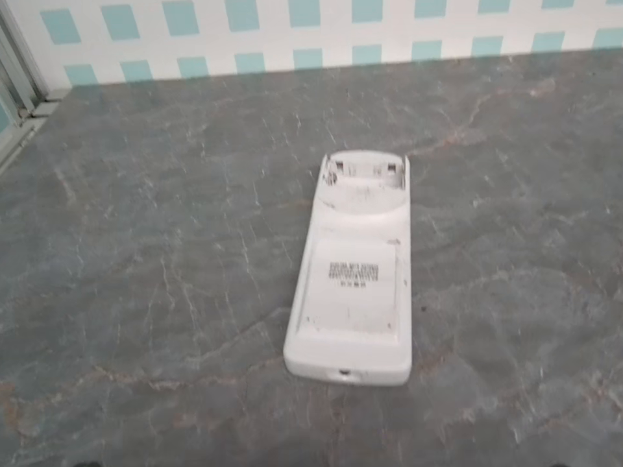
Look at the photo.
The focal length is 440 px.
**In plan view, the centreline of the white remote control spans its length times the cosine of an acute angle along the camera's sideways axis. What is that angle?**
81 deg.

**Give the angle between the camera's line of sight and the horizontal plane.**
43 deg.

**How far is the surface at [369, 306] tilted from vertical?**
87 deg.

